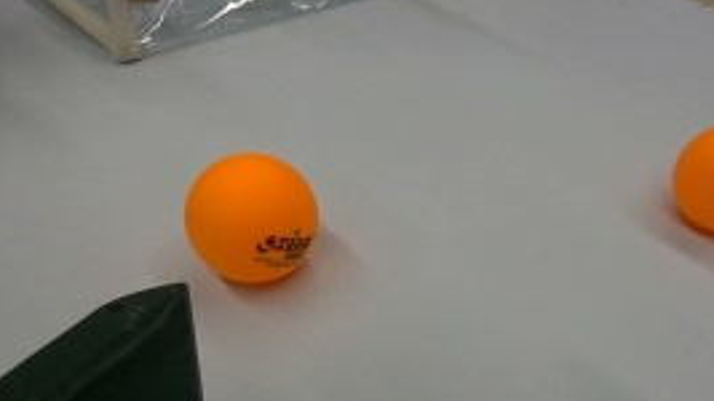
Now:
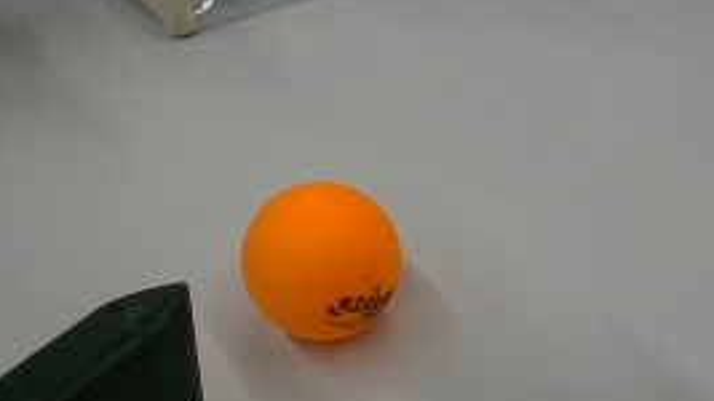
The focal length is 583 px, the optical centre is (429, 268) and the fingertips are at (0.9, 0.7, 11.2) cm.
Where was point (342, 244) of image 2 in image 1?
[267, 198]
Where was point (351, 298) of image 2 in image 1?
[276, 237]
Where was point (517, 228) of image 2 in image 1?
[419, 201]
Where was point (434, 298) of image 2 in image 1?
[349, 253]
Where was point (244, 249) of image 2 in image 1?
[186, 210]
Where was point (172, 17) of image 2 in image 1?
[118, 46]
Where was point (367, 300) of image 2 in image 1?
[289, 241]
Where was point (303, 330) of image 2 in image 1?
[235, 271]
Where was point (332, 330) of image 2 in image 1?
[260, 270]
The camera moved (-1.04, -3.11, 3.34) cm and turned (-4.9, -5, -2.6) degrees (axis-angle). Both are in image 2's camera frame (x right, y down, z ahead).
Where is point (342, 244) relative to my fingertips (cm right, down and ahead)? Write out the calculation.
Match in image 1: (267, 198)
Lens distortion: small
Without the rotation = (267, 198) rotated by (4.9, 5, 2.6) degrees = (323, 143)
Parallax in y = 143 − 244 = -101 px
Pixels from centre = 143 − 268 = -125 px
Depth = (focal length × move down − pixels from centre × move ahead) / parallax = (583 × (-3.11) − (-125) × 3.34) / (-101) = (-1813.13 − (-417.5)) / (-101) = -1395.63 / (-101) = 13.8 cm
Right of the camera = (x − centre x) × depth / focal length = (342 − 429) × 13.8 / 583 = -2.1 cm
Down from the camera = (y − centre y) × depth / focal length = (244 − 268) × 13.8 / 583 = -0.6 cm
From the fingertips = (right, down, depth) − fingertips = (-2.1, -0.6, 13.8) − (0.9, 0.7, 11.2) = (-3.0, -1.3, 2.6) cm
Would closing now pinch that exact spot? no
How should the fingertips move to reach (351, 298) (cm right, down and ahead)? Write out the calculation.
Match in image 1: (276, 237)
Lens distortion: small
Without the rotation = (276, 237) rotated by (4.9, 5, 2.6) degrees = (331, 182)
Parallax in y = 182 − 298 = -116 px
Pixels from centre = 182 − 268 = -86 px
Depth = (focal length × move down − pixels from centre × move ahead) / parallax = (583 × (-3.11) − (-86) × 3.34) / (-116) = (-1813.13 − (-287.24)) / (-116) = -1525.89 / (-116) = 13.2 cm
Right of the camera = (x − centre x) × depth / focal length = (351 − 429) × 13.2 / 583 = -1.8 cm
Down from the camera = (y − centre y) × depth / focal length = (298 − 268) × 13.2 / 583 = 0.7 cm
From the fingertips = (right, down, depth) − fingertips = (-1.8, 0.7, 13.2) − (0.9, 0.7, 11.2) = (-2.7, 0.0, 2.0) cm
Would closing now pinch that exact spot? no
